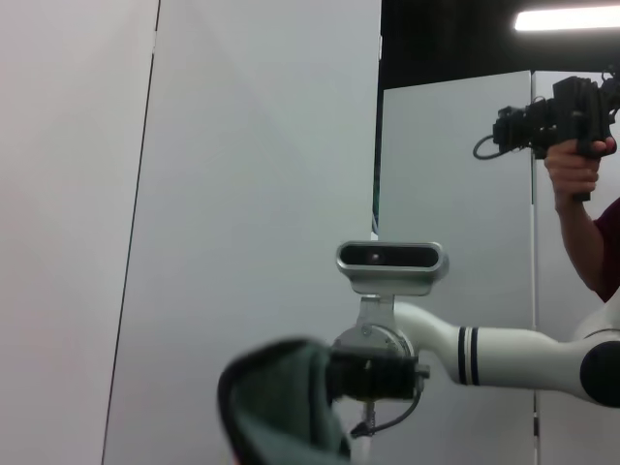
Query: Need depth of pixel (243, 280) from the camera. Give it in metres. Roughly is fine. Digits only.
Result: 0.95
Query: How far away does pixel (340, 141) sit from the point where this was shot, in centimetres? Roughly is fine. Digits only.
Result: 98
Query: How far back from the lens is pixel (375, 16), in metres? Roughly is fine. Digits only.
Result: 1.03
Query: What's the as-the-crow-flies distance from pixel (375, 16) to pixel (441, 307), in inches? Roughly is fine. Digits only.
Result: 30
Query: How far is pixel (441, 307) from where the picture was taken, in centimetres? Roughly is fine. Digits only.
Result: 150
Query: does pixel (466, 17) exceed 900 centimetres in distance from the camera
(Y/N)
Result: N
